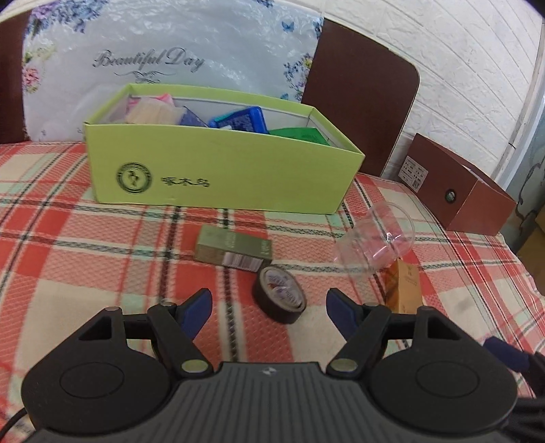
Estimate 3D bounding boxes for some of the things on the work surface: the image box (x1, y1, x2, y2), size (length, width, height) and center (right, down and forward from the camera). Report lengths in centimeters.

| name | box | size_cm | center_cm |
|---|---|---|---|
| black tape roll | [252, 265, 307, 324] | [4.4, 3.0, 1.8] | [0.4, 5.7, 18.5] |
| green small box | [194, 225, 272, 272] | [6.0, 2.2, 2.2] | [-3.2, 2.6, 20.5] |

